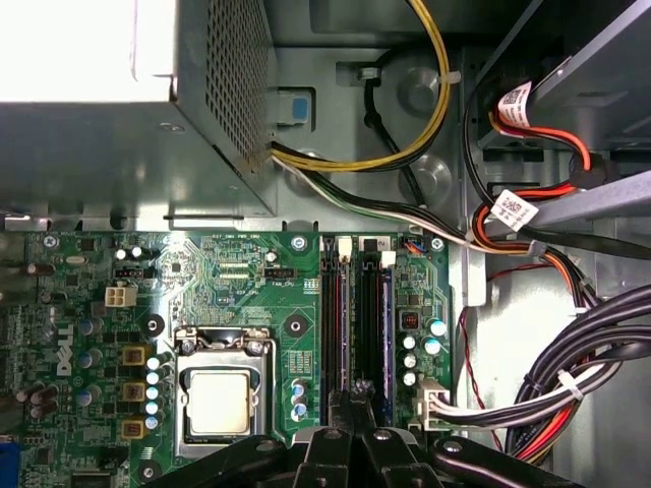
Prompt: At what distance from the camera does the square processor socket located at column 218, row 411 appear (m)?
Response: 0.203

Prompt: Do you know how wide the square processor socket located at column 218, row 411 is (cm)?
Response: 3.1

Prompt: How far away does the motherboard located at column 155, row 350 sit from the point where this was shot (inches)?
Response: 8.3

